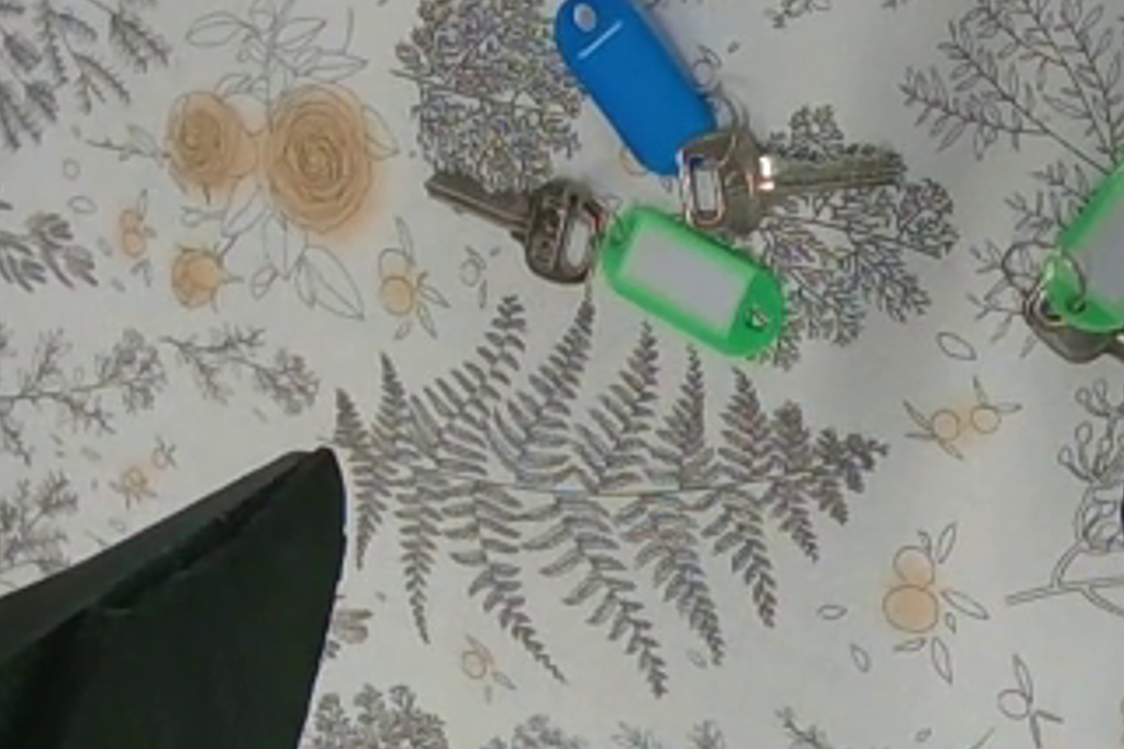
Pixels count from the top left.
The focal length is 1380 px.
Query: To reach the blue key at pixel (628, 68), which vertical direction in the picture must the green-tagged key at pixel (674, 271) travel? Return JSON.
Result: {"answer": "up"}
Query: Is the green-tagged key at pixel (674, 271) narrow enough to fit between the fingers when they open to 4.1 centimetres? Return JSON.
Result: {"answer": true}
